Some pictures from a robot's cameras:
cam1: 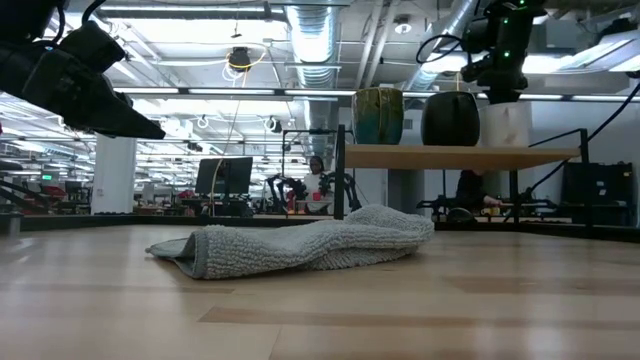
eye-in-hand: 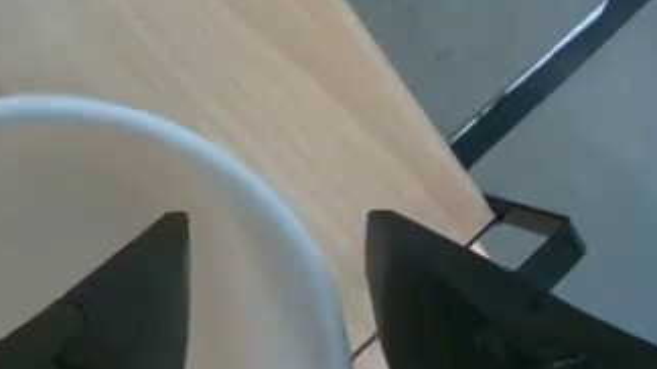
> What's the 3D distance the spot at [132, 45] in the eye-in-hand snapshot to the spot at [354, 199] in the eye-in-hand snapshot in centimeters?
I'd say 7.9 centimeters.
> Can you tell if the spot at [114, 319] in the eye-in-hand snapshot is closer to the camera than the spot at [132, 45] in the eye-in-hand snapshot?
Yep
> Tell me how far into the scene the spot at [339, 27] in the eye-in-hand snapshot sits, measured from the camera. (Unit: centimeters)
19.0 centimeters or so.
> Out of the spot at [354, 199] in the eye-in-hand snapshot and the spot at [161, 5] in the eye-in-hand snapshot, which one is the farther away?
I'd go with the spot at [354, 199] in the eye-in-hand snapshot.
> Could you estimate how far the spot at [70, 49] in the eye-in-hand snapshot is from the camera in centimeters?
15.9 centimeters, roughly.
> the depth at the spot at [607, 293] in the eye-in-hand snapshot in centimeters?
The depth is 152.4 centimeters.
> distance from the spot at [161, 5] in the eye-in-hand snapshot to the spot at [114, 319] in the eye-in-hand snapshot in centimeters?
11.9 centimeters
